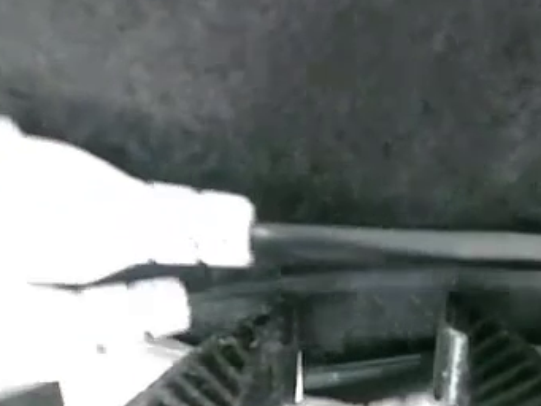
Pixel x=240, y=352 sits 11cm from the camera.
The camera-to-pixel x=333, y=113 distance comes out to 10cm.
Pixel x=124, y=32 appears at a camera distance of 10cm.
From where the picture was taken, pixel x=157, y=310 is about 12cm away.
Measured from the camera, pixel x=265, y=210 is 11cm away.
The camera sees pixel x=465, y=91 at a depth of 10cm.
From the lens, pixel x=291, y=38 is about 10cm away.
